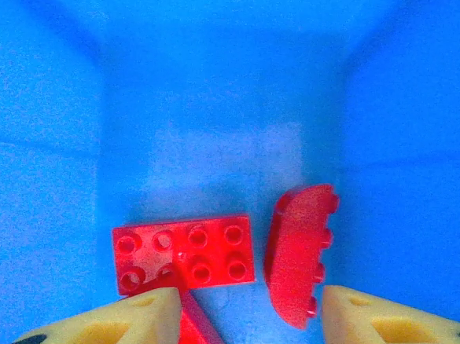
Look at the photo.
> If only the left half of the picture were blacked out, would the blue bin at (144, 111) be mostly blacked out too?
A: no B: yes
B
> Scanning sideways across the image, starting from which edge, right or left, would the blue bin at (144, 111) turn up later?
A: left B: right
B
